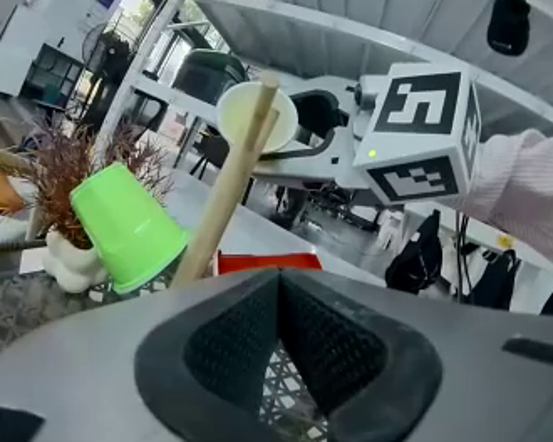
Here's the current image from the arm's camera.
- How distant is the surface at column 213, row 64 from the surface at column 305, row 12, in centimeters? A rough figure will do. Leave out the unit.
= 44
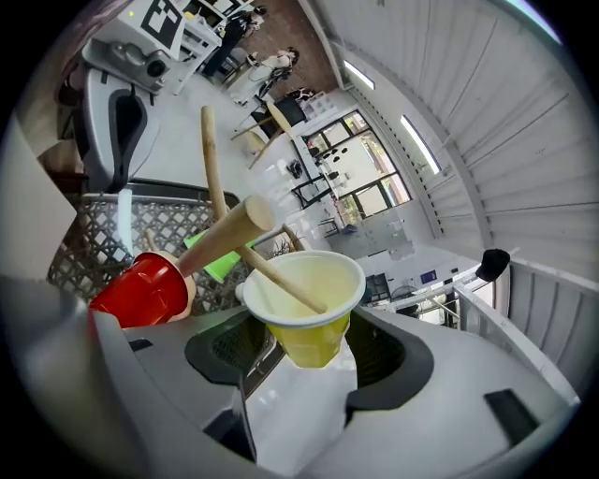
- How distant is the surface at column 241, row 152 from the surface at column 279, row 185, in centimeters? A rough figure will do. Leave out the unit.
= 93
